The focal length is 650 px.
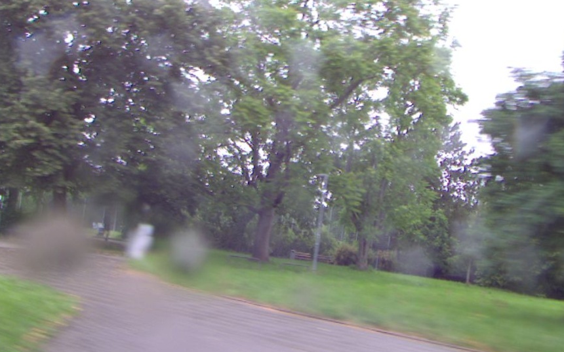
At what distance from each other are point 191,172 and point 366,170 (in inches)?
873

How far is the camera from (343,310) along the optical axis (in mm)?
11097

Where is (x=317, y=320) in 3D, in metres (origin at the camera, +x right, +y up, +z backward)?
(0.58, -2.26, -10.36)

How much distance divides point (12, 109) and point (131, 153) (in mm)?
4192

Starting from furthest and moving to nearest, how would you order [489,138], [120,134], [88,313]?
1. [120,134]
2. [489,138]
3. [88,313]

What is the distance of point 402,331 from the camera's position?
377 inches

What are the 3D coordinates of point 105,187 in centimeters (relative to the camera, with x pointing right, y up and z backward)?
(-625, -42, -2284)

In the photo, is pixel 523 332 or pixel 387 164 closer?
pixel 523 332

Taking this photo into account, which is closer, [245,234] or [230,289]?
[230,289]

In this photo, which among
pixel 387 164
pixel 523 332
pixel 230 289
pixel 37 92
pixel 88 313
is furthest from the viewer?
pixel 387 164

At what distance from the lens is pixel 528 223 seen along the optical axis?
12.9 metres

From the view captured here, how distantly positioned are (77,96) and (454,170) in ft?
165

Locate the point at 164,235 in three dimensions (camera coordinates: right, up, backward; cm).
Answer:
(-809, -398, -4403)

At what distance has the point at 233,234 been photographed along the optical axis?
5026 cm

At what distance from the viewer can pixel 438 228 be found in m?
62.5

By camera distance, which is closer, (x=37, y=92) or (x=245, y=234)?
(x=37, y=92)

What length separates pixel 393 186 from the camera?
45.0m

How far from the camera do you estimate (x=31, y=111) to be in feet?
69.0

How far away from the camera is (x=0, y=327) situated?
21.5 ft

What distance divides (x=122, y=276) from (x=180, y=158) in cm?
1630

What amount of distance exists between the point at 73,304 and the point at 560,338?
7.49 m

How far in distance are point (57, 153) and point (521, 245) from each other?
14748mm

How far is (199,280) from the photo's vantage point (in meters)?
13.5
